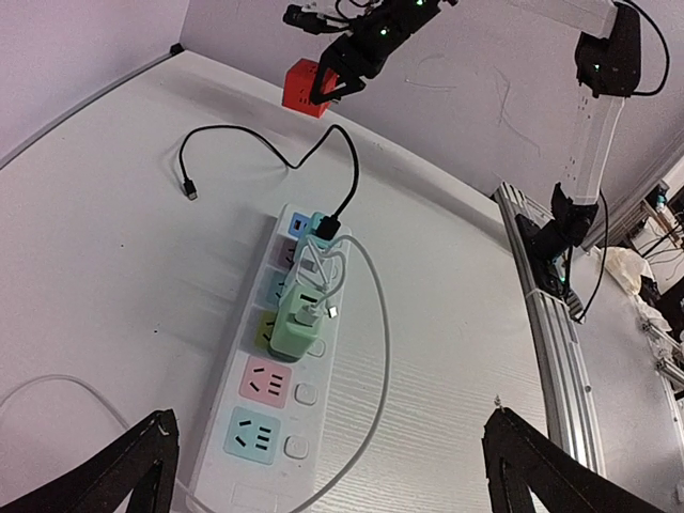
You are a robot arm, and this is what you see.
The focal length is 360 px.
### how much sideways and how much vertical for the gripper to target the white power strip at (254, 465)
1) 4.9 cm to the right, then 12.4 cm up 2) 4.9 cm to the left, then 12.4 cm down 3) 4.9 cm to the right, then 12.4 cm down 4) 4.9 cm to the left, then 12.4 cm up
2

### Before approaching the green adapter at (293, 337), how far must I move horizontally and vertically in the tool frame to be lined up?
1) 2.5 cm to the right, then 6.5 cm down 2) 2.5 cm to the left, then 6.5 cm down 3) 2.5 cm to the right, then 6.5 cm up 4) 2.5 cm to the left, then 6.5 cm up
2

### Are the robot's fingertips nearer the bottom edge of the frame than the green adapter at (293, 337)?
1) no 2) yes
2

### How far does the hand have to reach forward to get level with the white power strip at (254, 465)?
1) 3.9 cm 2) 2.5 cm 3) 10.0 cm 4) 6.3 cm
4

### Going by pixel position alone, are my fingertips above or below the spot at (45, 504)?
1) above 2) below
1

